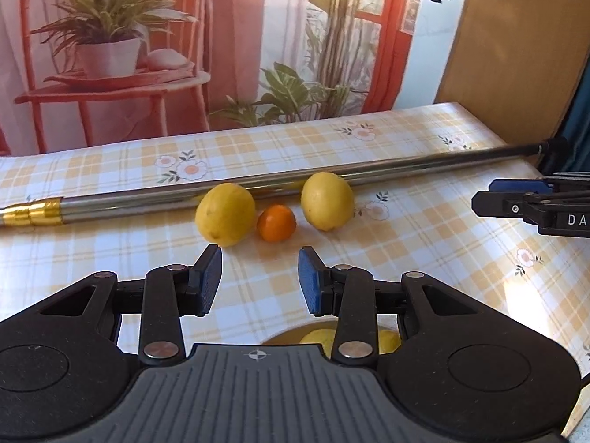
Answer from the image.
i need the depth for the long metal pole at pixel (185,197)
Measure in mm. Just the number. 336
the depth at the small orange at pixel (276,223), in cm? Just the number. 31.2
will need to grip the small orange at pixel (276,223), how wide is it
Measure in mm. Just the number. 40
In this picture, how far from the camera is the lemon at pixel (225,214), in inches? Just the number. 11.5
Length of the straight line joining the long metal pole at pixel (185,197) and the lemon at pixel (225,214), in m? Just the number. 0.065
